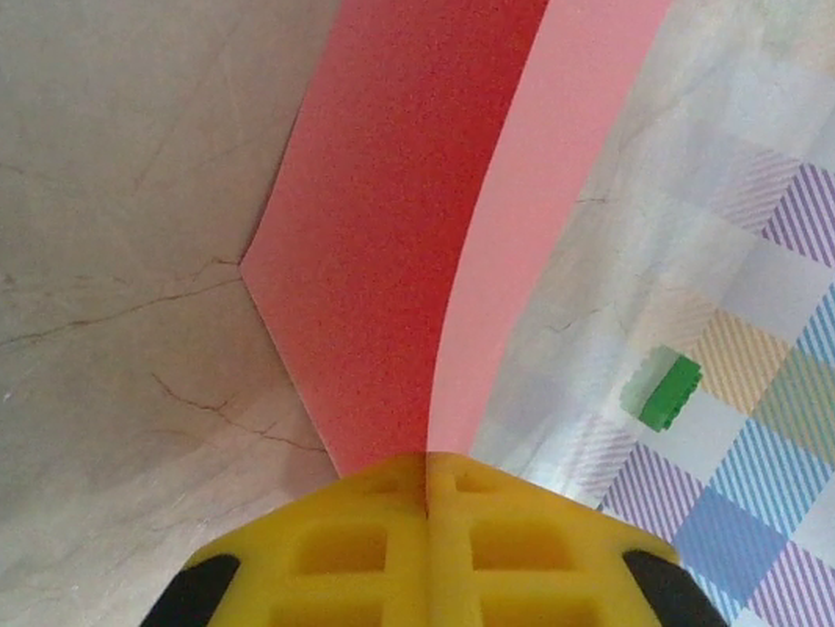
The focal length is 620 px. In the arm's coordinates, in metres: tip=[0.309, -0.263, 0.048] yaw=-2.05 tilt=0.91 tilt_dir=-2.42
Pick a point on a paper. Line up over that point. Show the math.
Paper: pixel (414, 188)
Going straight down, the gripper lands at: (359, 434)
Offset right in the image ≈ 0.012 m
Offset up in the image ≈ 0.044 m
Image right, in the arm's axes = (cos(yaw), sin(yaw)) = (cos(-2.05), sin(-2.05)) = (-0.461, -0.887)
Image up, in the arm's axes = (-sin(yaw), cos(yaw)) = (0.887, -0.461)
Move = offset right × image right + offset up × image up = 0.012 × (-0.461, -0.887) + 0.044 × (0.887, -0.461) = (0.033, -0.031) m
New position = tip + move = (0.309, -0.263) + (0.033, -0.031) = (0.342, -0.294) m
Distance to move = √(0.033² + (-0.031)²) = 0.045 m
Lined up before moving (within 0.02 m)? 0.045 ≥ 0.02, so no
